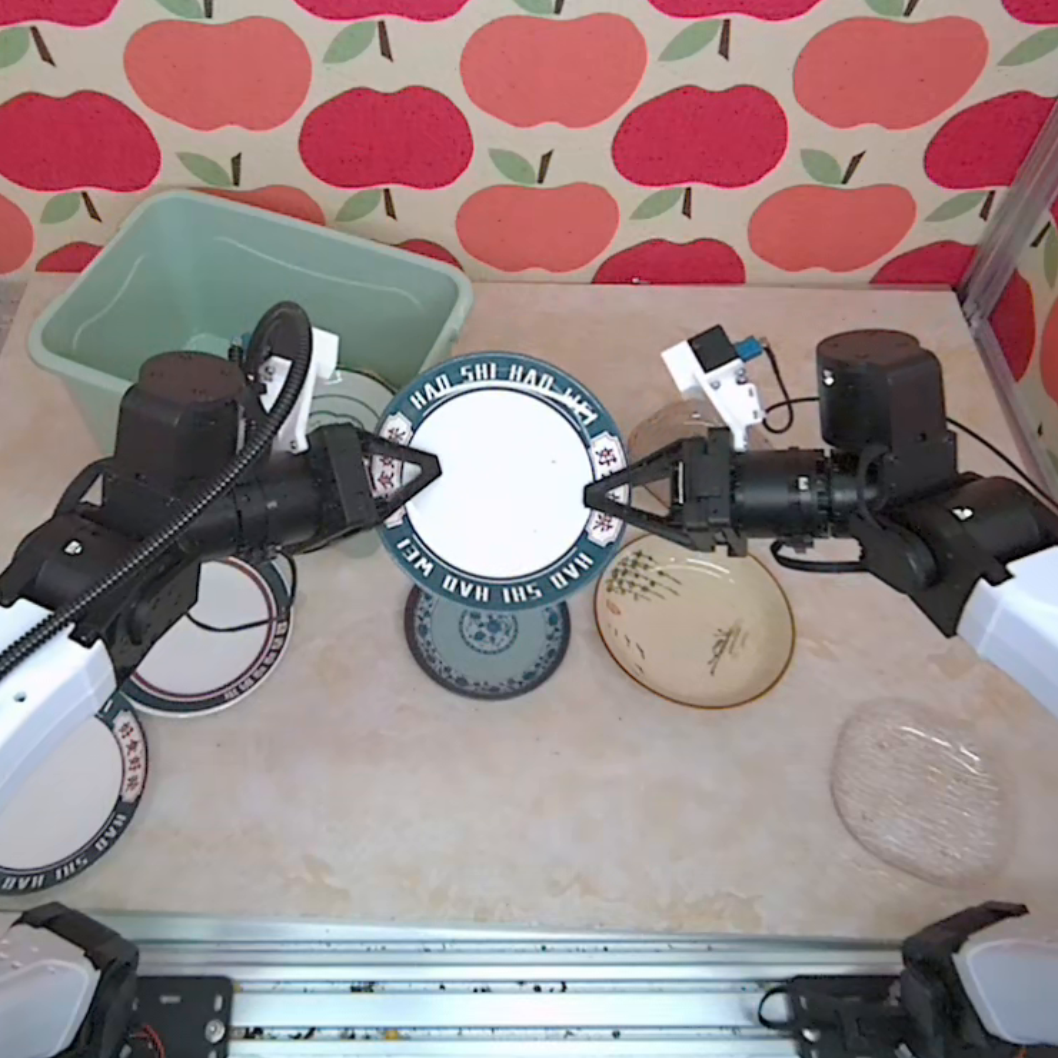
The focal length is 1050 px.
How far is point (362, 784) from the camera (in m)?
0.874
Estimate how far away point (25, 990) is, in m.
0.584
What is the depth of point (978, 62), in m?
1.042
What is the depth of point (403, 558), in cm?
68.3
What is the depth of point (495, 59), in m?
1.053
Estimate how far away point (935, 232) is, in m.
1.207
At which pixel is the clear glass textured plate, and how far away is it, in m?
(927, 792), 0.870 m
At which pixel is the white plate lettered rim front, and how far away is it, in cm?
(89, 798), 84.6 cm
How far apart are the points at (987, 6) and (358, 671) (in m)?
0.861
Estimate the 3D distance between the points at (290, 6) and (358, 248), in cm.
24.0
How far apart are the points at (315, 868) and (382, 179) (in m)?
0.702
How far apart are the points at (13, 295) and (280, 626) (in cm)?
57.9
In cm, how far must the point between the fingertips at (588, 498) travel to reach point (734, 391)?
12.1
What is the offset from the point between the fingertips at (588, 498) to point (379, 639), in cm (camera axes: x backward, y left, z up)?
-23.2, 15.2, -15.3
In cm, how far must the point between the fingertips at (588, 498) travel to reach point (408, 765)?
32.1
